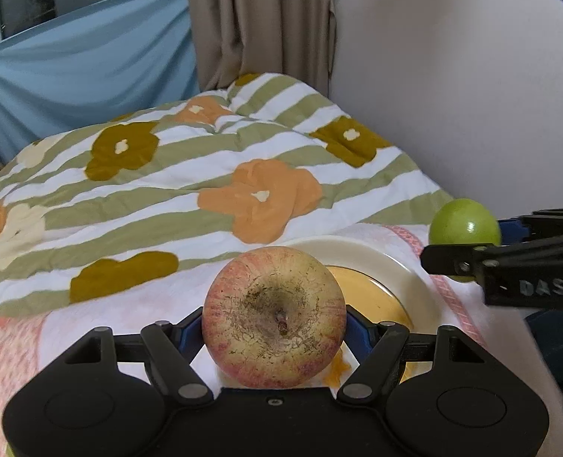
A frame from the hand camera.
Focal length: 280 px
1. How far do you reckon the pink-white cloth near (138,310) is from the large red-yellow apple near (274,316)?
198 mm
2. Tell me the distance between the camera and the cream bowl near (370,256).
269 mm
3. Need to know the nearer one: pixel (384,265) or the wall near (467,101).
Pixel (384,265)
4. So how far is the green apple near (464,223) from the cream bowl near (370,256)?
128 mm
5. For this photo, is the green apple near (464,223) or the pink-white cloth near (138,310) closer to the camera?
The green apple
